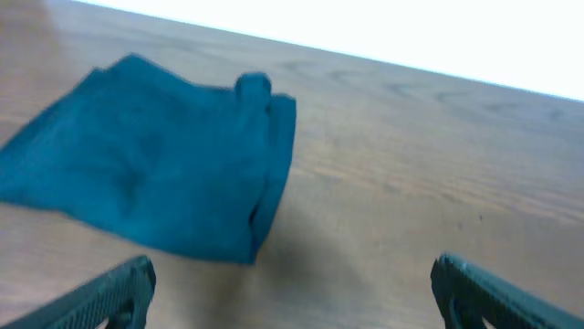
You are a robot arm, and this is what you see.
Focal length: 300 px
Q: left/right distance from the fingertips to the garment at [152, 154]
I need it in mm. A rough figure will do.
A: 157 millimetres left
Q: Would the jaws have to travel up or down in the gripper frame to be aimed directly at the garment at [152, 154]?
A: down
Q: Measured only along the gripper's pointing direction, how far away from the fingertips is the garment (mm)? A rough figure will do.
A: 231 millimetres
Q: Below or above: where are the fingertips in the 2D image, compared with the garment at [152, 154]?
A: below
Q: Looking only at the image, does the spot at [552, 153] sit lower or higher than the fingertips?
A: higher
